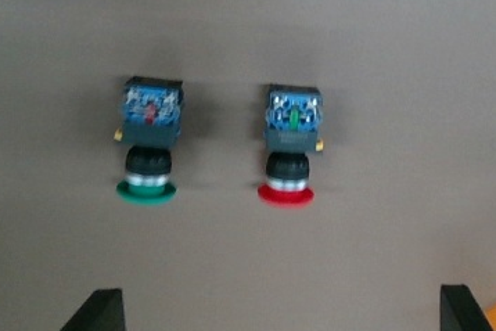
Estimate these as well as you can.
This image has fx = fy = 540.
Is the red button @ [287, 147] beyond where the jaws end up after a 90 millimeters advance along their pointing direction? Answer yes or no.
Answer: Yes.
